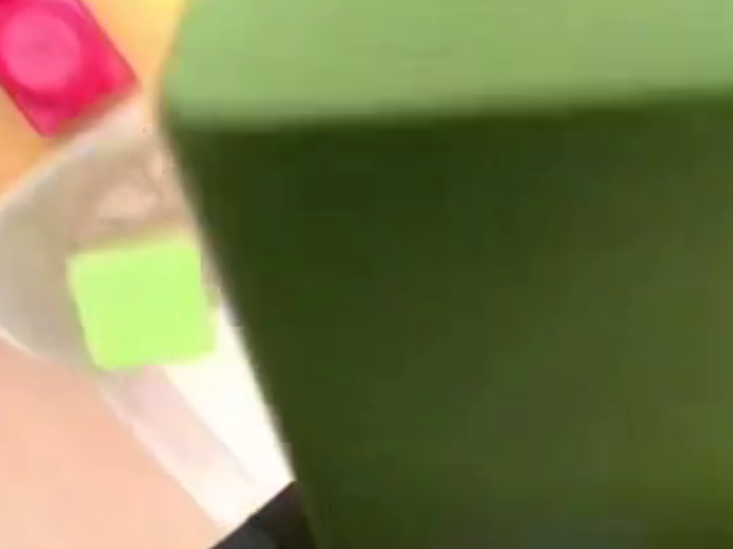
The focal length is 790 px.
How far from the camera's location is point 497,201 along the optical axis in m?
0.04

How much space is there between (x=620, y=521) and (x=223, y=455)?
221mm

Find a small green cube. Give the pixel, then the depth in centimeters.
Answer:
(141, 301), 19.1 centimeters

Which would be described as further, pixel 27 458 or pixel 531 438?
pixel 27 458

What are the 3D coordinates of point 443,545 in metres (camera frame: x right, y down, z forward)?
(0.006, 0.022, 0.062)

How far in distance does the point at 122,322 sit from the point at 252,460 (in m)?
0.09

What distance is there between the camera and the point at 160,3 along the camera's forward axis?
24.3 centimetres

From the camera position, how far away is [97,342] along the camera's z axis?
0.626 feet

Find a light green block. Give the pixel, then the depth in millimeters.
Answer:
(584, 264), 40 millimeters

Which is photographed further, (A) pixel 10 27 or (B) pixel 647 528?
(A) pixel 10 27

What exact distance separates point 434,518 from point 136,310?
14.5 centimetres

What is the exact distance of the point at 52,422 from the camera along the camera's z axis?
0.25 metres

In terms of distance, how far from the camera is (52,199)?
18.4 centimetres

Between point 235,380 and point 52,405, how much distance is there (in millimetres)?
57

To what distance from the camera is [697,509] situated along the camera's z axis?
56mm

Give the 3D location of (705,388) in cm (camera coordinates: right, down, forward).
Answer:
(2.1, 0.7, 4.7)

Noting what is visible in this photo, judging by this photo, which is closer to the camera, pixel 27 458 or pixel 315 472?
pixel 315 472

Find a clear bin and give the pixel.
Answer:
(39, 264)

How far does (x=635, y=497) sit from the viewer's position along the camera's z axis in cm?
5.5

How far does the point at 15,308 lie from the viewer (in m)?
0.18
